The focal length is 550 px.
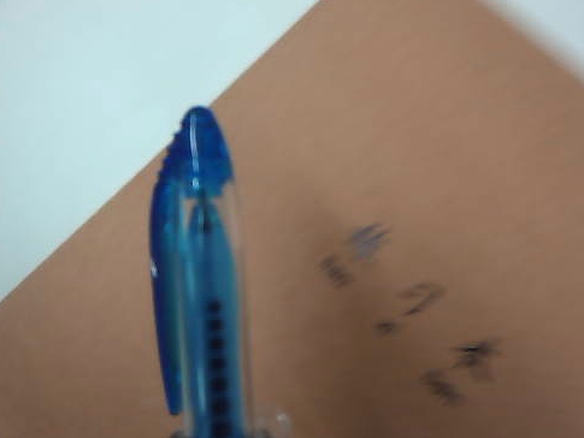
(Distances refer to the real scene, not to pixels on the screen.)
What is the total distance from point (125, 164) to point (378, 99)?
0.297 ft

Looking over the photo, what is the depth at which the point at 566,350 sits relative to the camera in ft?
0.502

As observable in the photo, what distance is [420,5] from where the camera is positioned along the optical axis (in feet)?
0.595

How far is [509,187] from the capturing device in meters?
0.164

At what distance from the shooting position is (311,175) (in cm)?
17.7

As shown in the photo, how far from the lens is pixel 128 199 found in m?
0.189

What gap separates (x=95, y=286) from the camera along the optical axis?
185mm

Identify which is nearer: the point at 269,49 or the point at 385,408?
the point at 385,408

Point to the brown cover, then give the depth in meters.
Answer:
(449, 185), 0.168 meters

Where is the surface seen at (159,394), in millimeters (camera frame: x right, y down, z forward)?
(-42, 56, 173)

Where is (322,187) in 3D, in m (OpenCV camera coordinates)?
(0.010, -0.010, 0.175)

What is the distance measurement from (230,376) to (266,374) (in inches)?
3.32

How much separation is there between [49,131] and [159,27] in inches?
2.24

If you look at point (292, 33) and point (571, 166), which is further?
point (292, 33)

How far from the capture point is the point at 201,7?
0.657 feet

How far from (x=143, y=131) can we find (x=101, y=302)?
62mm

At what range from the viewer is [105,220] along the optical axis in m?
0.189

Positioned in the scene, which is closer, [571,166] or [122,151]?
[571,166]

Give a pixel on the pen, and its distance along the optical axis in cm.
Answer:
(199, 307), 8.4 cm
